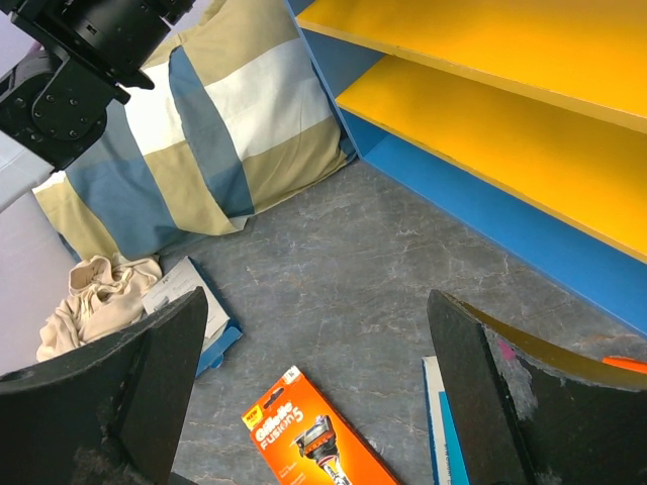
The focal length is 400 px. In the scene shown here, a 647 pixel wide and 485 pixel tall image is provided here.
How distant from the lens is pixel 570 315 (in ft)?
1.444

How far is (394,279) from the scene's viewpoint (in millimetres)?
558

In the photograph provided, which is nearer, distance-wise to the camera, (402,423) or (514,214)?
(402,423)

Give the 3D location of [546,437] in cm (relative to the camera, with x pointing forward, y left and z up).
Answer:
(7.2, -4.1, -3.5)

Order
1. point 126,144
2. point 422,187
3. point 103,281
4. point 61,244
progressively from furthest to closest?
point 61,244
point 103,281
point 126,144
point 422,187

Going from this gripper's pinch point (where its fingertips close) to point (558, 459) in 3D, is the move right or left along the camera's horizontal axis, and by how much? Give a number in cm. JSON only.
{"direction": "right", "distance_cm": 4.4}

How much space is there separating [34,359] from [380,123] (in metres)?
0.817

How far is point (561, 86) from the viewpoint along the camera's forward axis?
0.269 m

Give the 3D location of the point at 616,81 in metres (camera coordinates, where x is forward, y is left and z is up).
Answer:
(0.253, -0.191, 0.105)

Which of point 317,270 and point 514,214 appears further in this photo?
point 317,270

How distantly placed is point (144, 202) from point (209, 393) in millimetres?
351

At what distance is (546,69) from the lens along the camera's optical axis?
0.283 meters

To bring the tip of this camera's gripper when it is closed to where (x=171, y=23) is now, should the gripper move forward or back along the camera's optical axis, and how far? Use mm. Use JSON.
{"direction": "forward", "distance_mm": 141}

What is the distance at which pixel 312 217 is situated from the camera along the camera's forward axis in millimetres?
688

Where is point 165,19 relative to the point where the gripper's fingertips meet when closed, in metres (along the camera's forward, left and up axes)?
(0.136, 0.112, 0.184)

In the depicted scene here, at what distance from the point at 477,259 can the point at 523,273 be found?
58 mm

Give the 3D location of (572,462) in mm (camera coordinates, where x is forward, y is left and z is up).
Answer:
(66, -42, -37)

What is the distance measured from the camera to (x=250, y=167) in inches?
25.92

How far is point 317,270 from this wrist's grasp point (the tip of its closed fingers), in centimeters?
47.4

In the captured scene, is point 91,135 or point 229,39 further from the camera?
point 229,39

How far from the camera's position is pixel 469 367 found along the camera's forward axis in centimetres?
10.8

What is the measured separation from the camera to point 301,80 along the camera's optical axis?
0.651 metres

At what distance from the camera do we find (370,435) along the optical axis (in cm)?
46.0

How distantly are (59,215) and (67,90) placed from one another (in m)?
0.581

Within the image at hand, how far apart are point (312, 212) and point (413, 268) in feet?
0.724

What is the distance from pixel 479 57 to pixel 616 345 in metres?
0.326

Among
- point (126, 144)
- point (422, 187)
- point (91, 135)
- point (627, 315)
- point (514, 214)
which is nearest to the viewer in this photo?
point (91, 135)
